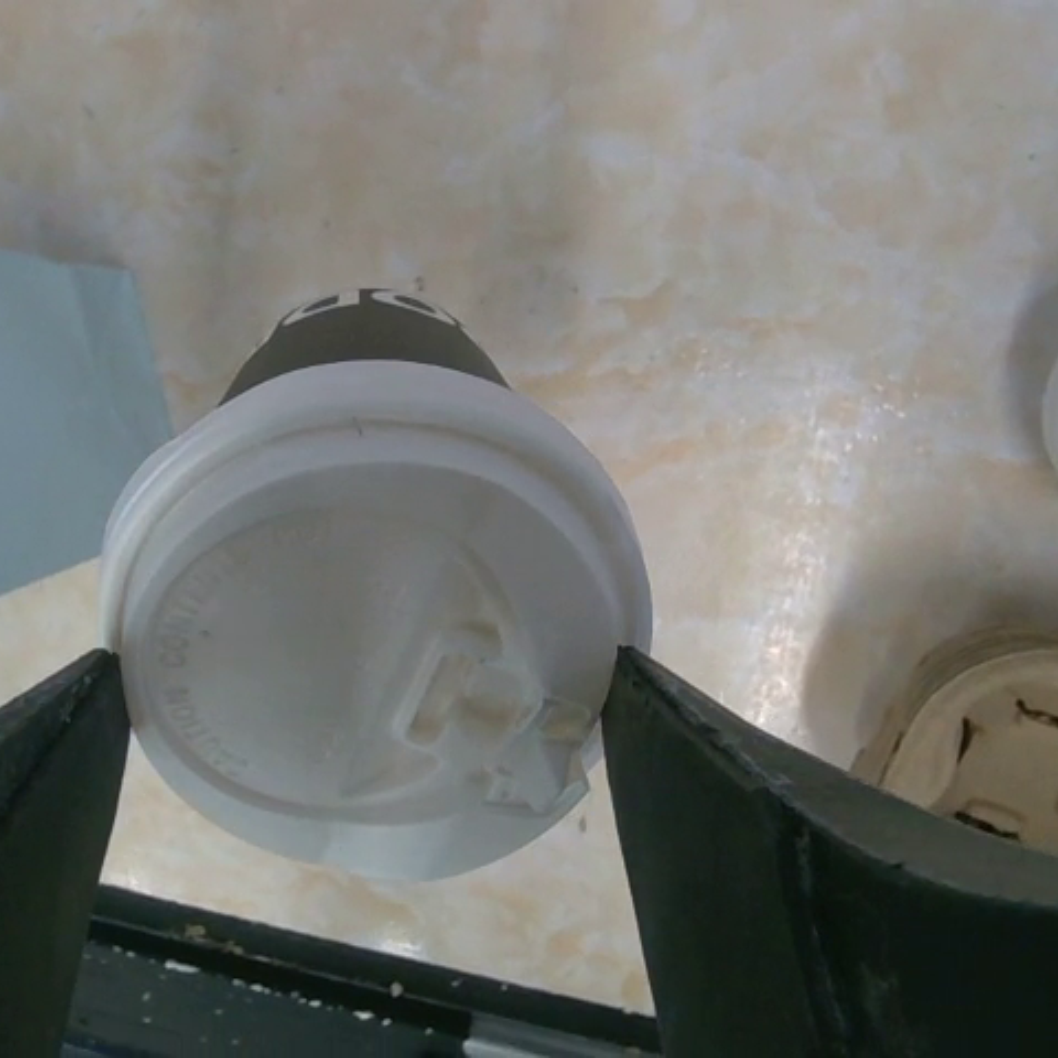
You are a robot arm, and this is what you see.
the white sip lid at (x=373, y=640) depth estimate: 138 mm
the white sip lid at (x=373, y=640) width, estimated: 83 mm
